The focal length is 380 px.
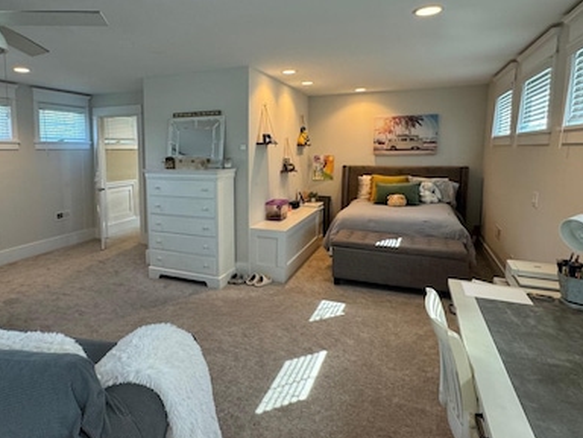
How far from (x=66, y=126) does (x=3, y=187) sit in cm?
134

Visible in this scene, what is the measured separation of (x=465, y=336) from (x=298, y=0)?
6.28ft

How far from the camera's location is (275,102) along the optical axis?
4.77 metres

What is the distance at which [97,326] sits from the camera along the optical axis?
298 cm

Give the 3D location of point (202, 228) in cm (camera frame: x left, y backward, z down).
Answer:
(98, -398, 9)

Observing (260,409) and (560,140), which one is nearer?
(260,409)

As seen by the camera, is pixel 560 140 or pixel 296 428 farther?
pixel 560 140

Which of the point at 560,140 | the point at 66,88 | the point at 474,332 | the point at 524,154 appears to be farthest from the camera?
the point at 66,88

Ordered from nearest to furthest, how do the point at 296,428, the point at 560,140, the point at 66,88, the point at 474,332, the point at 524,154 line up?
the point at 474,332 < the point at 296,428 < the point at 560,140 < the point at 524,154 < the point at 66,88

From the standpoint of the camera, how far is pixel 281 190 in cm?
518

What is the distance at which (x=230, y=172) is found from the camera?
4081 mm

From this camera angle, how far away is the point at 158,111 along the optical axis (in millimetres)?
4241

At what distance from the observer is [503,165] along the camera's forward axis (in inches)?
185

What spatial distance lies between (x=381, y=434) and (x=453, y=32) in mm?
2790

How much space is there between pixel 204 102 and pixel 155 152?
89 centimetres

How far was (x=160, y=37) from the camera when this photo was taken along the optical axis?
2.69 meters

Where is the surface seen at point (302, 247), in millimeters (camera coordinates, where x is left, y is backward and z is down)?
(-77, -4955, 330)

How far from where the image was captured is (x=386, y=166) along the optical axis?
6.33 m

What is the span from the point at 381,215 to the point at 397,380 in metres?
2.34

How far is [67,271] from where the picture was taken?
422 cm

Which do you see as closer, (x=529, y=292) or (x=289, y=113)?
(x=529, y=292)

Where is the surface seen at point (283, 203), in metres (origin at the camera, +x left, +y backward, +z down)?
(0.15, -4.68, -0.21)

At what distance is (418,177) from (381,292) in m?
2.58
